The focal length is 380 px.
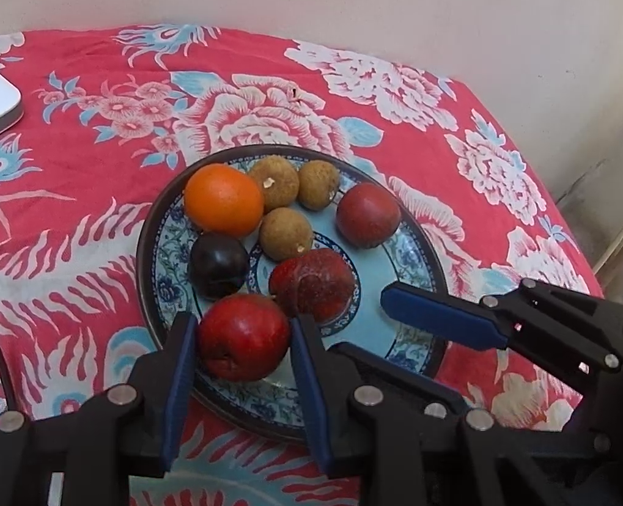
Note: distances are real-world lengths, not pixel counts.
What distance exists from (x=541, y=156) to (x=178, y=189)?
77.5 centimetres

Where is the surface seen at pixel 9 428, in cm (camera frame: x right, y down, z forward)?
(-6.1, 3.9, 5.3)

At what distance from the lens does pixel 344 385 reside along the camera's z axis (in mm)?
89

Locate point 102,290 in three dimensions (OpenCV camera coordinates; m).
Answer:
(-0.083, 0.016, 0.133)

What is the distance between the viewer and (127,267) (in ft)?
0.464

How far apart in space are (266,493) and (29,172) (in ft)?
0.601

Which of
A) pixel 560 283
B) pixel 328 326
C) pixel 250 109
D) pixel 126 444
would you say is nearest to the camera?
pixel 126 444

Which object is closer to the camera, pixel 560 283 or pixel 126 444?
pixel 126 444

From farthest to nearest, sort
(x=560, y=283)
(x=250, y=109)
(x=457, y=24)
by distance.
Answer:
1. (x=457, y=24)
2. (x=560, y=283)
3. (x=250, y=109)

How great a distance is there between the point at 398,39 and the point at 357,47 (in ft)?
0.160

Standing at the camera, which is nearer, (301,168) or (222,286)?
(222,286)

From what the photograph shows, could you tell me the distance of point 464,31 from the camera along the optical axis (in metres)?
0.347

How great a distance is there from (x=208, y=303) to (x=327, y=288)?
0.048 m

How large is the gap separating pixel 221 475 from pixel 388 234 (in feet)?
0.431

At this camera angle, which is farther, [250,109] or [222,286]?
[250,109]

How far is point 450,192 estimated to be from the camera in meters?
0.264

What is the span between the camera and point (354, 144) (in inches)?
9.77

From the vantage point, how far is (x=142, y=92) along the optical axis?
20.2 centimetres

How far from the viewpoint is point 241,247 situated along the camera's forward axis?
0.142 metres

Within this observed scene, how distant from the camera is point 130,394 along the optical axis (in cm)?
7.4

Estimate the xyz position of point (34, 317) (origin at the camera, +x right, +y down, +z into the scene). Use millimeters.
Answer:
(-107, 28, 117)

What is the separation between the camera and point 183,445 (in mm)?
118

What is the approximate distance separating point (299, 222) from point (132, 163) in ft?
0.299
